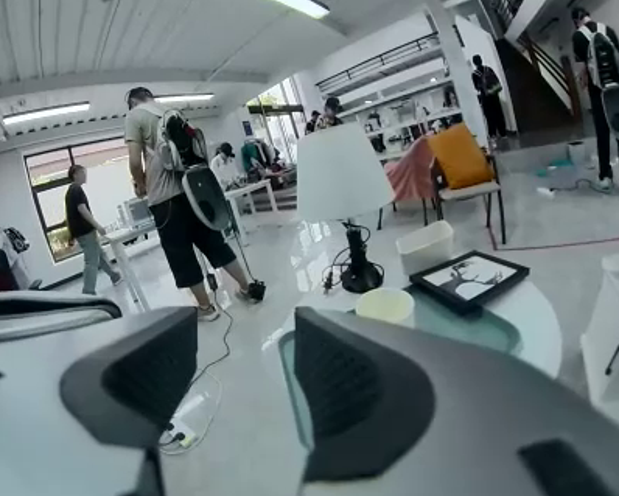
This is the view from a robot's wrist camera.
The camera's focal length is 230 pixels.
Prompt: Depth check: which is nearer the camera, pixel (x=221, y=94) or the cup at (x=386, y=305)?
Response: the cup at (x=386, y=305)

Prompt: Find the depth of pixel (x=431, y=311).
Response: ~0.43 m

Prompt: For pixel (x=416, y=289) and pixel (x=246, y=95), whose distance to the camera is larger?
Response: pixel (x=246, y=95)

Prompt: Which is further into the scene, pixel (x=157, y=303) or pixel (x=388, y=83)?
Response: pixel (x=388, y=83)

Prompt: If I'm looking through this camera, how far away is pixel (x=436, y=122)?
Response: ~2.89 m

